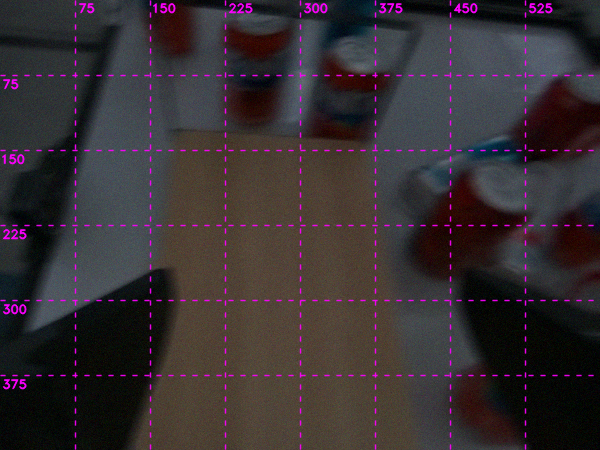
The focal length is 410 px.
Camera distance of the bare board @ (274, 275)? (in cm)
33.4 centimetres
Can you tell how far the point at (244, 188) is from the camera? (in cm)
37.7 centimetres
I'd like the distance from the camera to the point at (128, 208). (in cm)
39.8 centimetres
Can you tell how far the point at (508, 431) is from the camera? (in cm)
29.9 centimetres
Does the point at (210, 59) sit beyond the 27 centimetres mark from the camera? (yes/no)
yes
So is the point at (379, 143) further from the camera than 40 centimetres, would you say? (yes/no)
yes
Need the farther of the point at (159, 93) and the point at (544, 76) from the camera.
the point at (544, 76)
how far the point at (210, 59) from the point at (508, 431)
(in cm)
51.2 centimetres
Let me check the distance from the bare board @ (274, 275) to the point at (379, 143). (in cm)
24.8 centimetres
